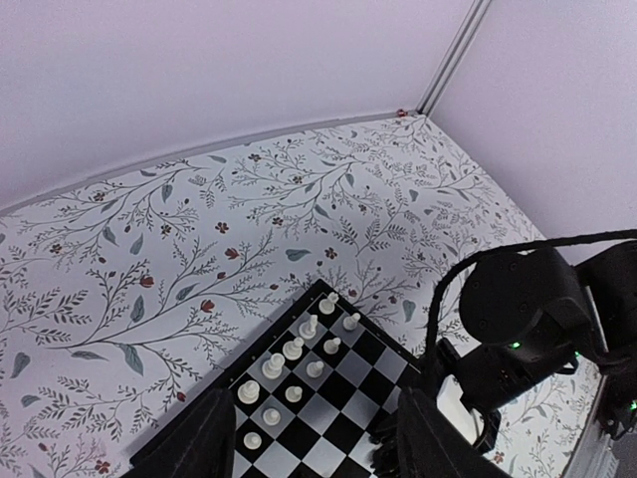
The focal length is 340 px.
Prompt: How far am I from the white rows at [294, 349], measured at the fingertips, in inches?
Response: 9.1 in

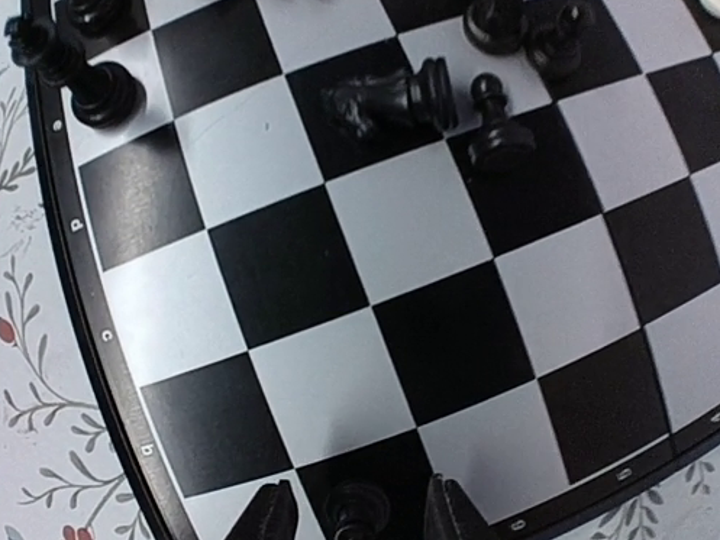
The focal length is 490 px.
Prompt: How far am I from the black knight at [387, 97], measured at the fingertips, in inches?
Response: 3.5 in

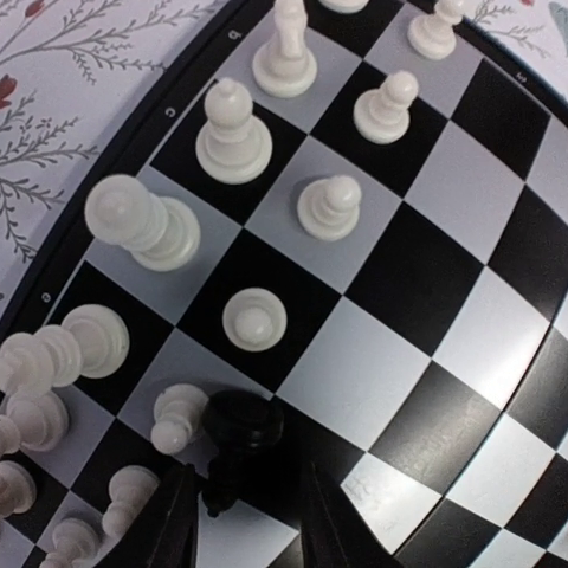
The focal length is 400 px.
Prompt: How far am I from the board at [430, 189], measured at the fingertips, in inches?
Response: 3.6 in

